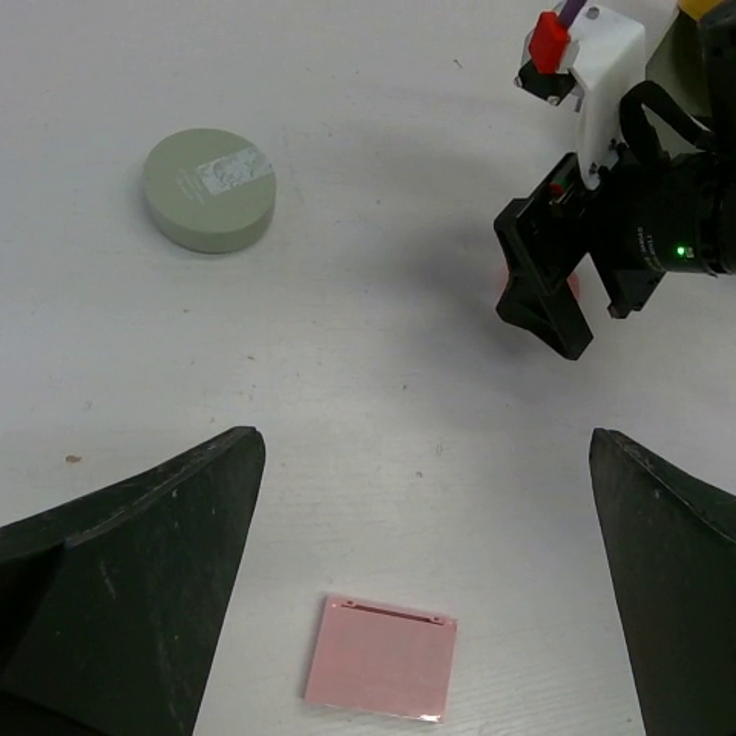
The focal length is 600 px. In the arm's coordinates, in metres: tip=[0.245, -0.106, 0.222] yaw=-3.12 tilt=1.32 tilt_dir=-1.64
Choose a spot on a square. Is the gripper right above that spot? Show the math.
Square: at (381, 657)
Where the gripper would land: (315, 551)
Gap right in the picture ≈ 0.038 m
Gap up in the picture ≈ -0.053 m
Picture right, in the arm's axes = (cos(yaw), sin(yaw)) = (cos(-3.12), sin(-3.12)) = (-1.000, -0.022)
Picture up, in the arm's axes = (-sin(yaw), cos(yaw)) = (0.022, -1.000)
Move = gap right · picture right + gap up · picture up = 0.038 · (-1.000, -0.022) + (-0.053) · (0.022, -1.000) = (-0.039, 0.052) m
Target = tip + move = (0.245, -0.106) + (-0.039, 0.052) = (0.206, -0.054) m
Length of the move = √((-0.039)² + 0.052²) = 0.065 m
Lined up (within 0.02 m)? 0.065 ≥ 0.02, so no
